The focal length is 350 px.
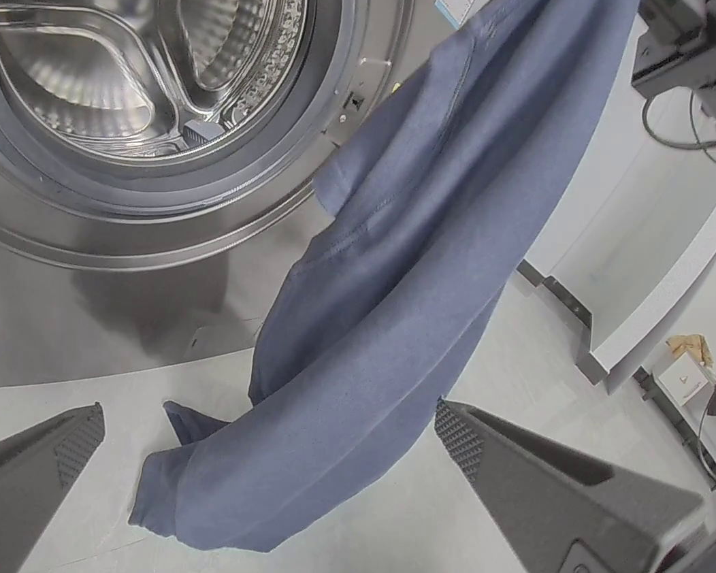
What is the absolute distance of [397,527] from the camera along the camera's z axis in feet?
1.794

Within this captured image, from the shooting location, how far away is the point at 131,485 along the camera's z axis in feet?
1.167

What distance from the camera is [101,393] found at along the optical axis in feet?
1.322

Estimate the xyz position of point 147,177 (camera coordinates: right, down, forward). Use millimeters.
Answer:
(-196, -100, 281)

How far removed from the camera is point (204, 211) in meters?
0.319

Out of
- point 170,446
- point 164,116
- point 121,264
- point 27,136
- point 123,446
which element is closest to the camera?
point 27,136

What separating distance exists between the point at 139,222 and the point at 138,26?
0.324 metres

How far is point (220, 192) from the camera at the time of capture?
0.314 meters

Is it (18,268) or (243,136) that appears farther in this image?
(243,136)

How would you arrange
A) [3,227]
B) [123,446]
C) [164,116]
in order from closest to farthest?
[3,227]
[123,446]
[164,116]

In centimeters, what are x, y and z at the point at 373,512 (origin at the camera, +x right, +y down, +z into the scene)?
(4.0, 36.6, 54.4)

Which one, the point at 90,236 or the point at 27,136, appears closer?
the point at 27,136

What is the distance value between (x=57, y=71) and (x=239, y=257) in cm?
37.1

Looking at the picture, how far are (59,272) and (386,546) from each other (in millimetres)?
589

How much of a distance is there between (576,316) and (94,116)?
2837mm

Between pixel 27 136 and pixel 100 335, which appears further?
pixel 100 335

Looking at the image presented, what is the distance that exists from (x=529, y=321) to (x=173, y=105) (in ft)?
5.762

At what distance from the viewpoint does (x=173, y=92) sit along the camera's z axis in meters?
0.453

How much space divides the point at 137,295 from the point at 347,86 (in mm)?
318

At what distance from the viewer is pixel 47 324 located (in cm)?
27.8

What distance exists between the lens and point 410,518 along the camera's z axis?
57.3 centimetres

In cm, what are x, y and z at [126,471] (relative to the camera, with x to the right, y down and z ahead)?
(-27.3, 24.8, 36.3)

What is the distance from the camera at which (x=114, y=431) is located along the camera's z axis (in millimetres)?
384
